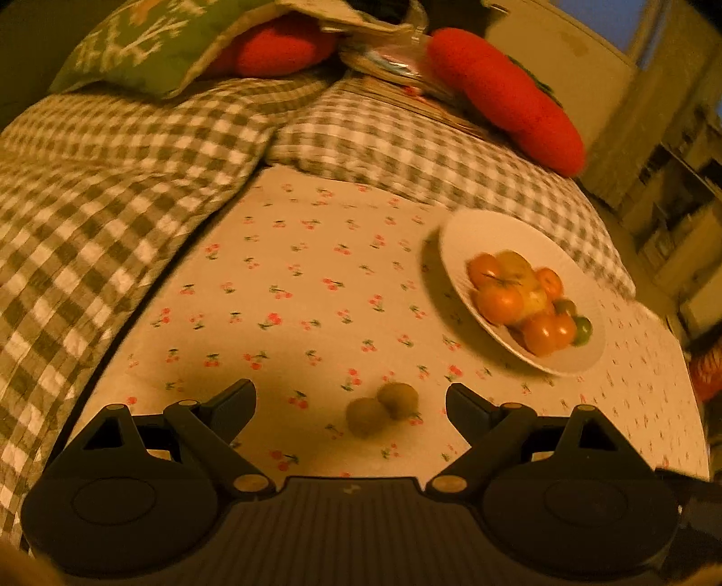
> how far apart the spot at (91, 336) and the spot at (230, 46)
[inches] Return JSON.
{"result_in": 16.1}
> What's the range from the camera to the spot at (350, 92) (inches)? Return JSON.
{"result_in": 15.6}
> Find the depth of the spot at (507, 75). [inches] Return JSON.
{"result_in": 13.9}
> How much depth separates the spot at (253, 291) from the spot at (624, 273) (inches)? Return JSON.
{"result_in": 5.6}
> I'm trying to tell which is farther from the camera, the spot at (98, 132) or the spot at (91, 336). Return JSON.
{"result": "spot at (98, 132)"}
